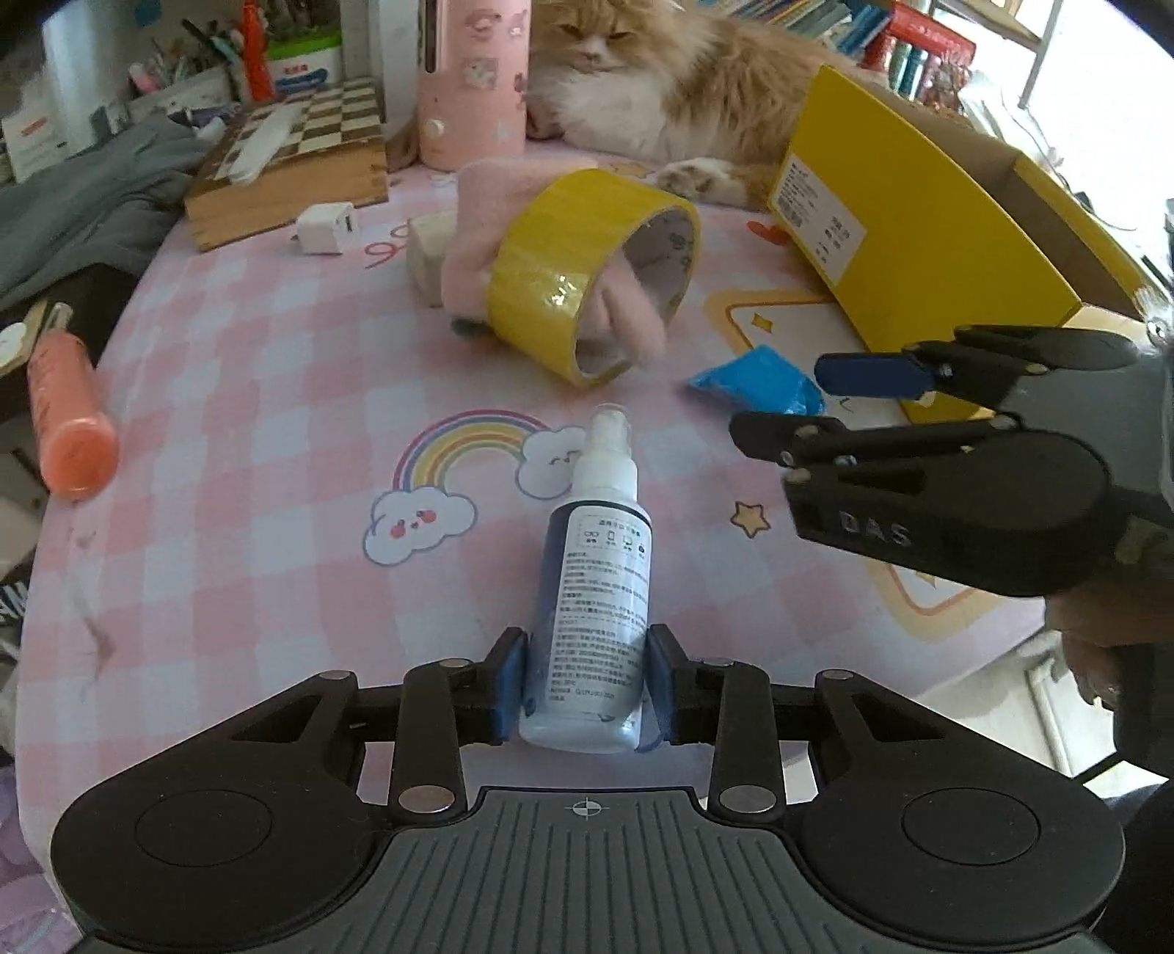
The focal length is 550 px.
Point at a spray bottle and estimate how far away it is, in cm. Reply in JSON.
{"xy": [588, 588], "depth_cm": 13.6}
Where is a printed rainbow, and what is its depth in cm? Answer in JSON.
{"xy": [463, 448], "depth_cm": 20.5}
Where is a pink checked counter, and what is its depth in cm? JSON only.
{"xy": [243, 353], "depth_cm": 22.5}
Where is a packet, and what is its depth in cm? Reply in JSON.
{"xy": [756, 382], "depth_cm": 21.1}
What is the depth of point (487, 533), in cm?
18.7
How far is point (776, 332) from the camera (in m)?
0.27
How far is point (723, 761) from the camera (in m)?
0.07
